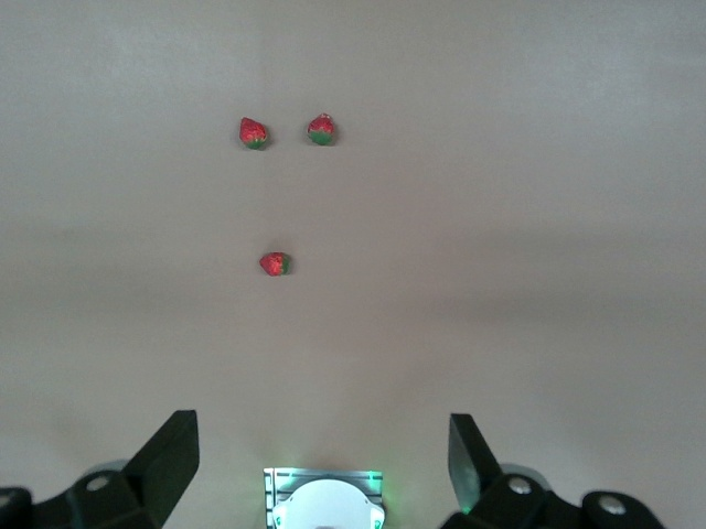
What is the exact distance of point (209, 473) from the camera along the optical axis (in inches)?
27.95

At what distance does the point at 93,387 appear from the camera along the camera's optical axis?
25.88 inches

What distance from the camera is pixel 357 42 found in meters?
0.502

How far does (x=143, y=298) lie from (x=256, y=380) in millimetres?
204

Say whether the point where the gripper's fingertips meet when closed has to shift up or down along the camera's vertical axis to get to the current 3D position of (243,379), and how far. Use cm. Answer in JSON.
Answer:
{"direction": "down", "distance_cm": 11.4}

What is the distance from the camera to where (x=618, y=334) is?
0.621m

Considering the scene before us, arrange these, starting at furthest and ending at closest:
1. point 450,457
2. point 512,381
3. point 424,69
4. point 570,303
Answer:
point 512,381
point 570,303
point 424,69
point 450,457

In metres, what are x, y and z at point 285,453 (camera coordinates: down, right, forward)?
(0.307, -0.116, 0.695)

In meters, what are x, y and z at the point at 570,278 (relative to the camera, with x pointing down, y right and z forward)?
(0.017, 0.301, 0.594)

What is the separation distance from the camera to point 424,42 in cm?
50.1

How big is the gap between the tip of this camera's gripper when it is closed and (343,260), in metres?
0.430

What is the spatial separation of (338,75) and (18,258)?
50.8 cm

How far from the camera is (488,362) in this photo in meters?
0.638

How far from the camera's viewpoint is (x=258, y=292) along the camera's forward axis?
60.5cm

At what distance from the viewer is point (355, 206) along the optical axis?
56.5 centimetres

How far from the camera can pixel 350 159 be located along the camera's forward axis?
0.545 meters

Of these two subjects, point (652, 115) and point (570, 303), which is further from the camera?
point (570, 303)

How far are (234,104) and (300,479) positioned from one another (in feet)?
1.944

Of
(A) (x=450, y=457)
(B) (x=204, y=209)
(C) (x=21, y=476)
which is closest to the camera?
(A) (x=450, y=457)

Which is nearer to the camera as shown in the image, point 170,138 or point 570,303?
point 170,138

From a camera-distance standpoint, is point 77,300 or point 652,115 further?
point 77,300

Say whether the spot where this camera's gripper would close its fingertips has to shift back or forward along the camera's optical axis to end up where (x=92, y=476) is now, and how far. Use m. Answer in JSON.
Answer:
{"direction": "back", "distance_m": 0.056}

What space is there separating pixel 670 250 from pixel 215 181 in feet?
2.038

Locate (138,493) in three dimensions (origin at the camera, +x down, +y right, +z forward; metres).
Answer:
(0.060, -0.058, 0.112)

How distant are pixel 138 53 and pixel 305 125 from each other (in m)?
0.214

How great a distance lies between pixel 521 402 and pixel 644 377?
0.619 ft

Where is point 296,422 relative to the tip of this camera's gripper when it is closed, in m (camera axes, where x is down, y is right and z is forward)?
(0.188, -0.084, 0.511)
